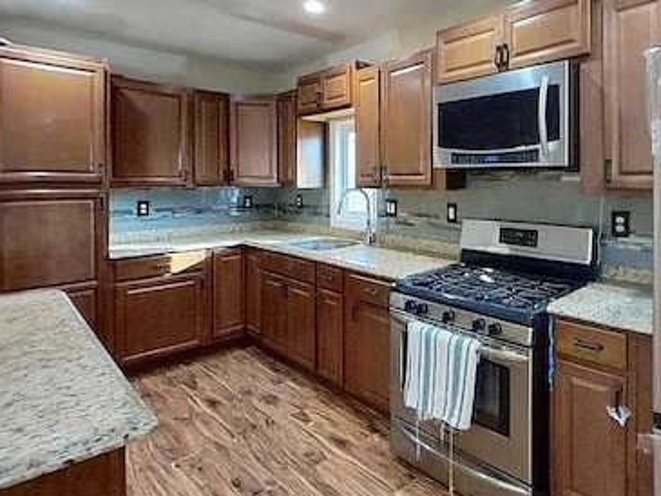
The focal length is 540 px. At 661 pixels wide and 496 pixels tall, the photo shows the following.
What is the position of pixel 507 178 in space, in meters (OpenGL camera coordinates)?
(0.96, 0.38, -2.80)

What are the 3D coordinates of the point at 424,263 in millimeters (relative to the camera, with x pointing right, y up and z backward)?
(548, -89, -3058)

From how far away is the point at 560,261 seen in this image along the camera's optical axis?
95.6 inches

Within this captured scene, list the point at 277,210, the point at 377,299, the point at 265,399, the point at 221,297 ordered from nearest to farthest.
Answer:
the point at 377,299 → the point at 265,399 → the point at 221,297 → the point at 277,210

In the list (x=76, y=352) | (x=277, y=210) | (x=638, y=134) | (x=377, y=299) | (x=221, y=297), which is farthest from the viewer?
(x=277, y=210)

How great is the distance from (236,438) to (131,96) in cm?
249

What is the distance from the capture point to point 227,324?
428 cm

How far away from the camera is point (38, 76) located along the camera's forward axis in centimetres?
348

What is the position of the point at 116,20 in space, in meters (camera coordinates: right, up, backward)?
(-1.35, 1.47, -3.82)

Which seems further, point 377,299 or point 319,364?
point 319,364

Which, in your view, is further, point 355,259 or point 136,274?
point 136,274

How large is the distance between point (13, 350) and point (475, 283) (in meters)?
1.73

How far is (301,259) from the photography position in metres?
3.58

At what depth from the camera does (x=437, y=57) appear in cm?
276

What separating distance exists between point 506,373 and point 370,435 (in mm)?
1062

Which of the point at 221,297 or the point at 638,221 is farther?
the point at 221,297

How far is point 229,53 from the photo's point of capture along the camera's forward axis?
4.58 metres

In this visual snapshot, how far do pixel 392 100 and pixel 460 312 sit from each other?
1520mm

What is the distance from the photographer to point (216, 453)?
2746 mm

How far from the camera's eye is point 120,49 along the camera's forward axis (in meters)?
4.39

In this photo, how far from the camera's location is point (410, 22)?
3.49 m

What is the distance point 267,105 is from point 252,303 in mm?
1610

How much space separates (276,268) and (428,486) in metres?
2.00
